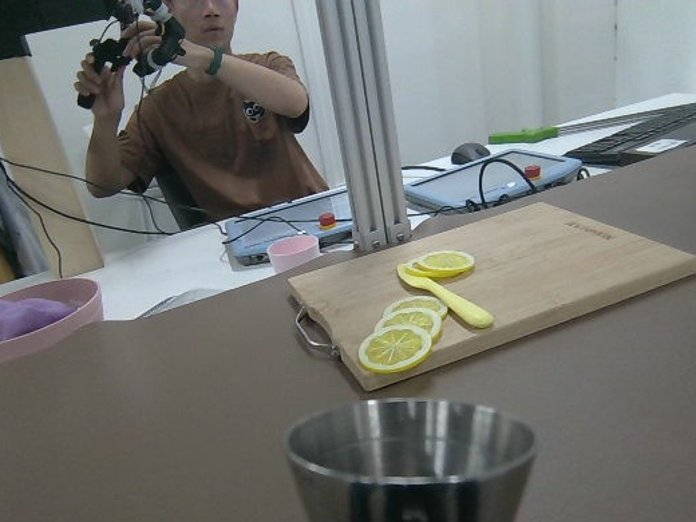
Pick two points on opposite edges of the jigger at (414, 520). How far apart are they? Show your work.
Physical span ≈ 4.0 cm
Edge pixels: (309, 520), (513, 520)
Apparent span = 513 - 309 = 204 px
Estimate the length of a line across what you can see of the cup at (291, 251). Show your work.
Physical span ≈ 7.4 cm
Edge pixels: (269, 259), (318, 243)
Apparent span = sqrt((318 - 269)^2 + (259 - 243)^2) = 52 px
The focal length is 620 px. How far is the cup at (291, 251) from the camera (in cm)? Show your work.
Depth = focal length * physical span / apparent span = 620 * 7.4 / 52 = 88.2 cm
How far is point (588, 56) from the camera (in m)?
2.383
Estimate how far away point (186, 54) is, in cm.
128.6
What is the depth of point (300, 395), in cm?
50.1
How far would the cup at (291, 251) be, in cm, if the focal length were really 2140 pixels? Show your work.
Depth = focal length * physical span / apparent span = 2140 * 7.4 / 52 = 304.5 cm
